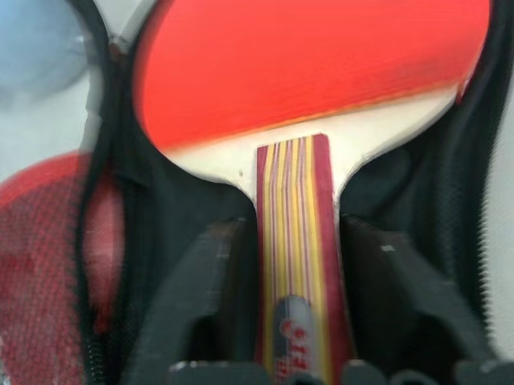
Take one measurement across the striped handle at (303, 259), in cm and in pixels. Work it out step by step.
True size: about 2.3 cm
Endpoints: (260, 259), (339, 259)
Size in pixels = 339 - 260 = 79 px
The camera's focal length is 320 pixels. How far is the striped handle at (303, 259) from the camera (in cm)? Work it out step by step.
Distance = focal length * true size / size in pixels = 320 * 2.3 / 79 = 9.3 cm
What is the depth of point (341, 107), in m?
0.11
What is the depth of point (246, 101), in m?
0.12
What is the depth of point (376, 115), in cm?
10.6
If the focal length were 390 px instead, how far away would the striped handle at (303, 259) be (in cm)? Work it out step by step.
Distance = focal length * true size / size in pixels = 390 * 2.3 / 79 = 11.4 cm
